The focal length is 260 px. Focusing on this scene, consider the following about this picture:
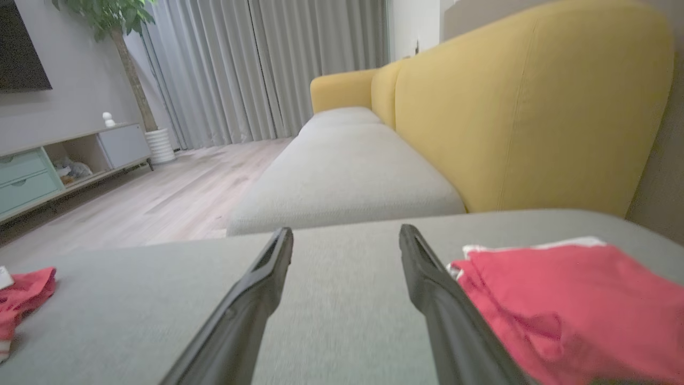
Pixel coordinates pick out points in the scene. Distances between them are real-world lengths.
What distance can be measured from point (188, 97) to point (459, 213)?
385.4cm

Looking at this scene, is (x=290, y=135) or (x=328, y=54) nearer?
(x=328, y=54)

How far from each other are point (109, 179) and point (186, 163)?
2.379 ft

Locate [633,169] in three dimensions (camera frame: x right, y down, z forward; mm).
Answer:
(543, -84, 468)

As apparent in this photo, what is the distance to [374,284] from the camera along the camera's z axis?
279 mm

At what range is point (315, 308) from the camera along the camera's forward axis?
0.257 metres

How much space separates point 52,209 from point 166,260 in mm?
2557

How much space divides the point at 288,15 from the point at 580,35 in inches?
135.30

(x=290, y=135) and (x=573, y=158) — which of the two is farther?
(x=290, y=135)

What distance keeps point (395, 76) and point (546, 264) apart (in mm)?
1438

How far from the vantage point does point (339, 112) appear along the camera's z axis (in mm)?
2181

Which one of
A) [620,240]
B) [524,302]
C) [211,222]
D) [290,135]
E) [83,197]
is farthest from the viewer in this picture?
[290,135]

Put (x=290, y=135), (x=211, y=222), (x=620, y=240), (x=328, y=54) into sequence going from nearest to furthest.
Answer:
(x=620, y=240) → (x=211, y=222) → (x=328, y=54) → (x=290, y=135)

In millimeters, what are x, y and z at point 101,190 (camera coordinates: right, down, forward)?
(-2156, -218, 2294)

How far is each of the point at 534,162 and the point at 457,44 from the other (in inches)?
16.00

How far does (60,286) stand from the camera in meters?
0.353

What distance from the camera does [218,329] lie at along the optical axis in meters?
0.068

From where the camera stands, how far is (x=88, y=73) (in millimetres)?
2377

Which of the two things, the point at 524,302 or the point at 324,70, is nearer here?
the point at 524,302

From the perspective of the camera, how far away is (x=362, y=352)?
0.211 m

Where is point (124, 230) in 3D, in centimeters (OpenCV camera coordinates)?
(-122.0, 9.1, 144.6)

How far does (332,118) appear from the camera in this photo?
1885 millimetres

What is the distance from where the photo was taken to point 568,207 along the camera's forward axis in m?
0.499
